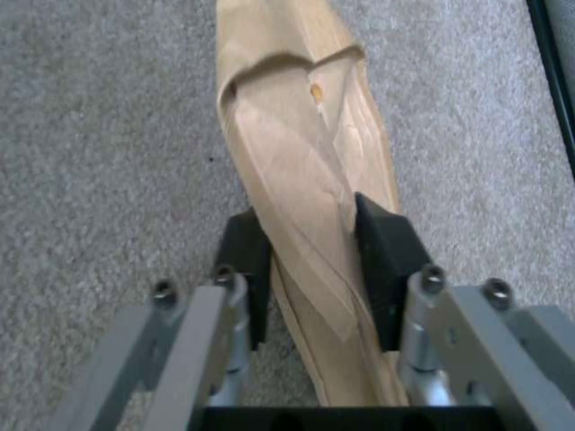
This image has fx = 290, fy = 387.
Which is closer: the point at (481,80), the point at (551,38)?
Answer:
the point at (481,80)
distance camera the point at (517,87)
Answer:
10.4 inches
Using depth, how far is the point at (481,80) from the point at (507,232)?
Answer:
3.9 inches
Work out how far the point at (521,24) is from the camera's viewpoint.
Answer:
10.8 inches
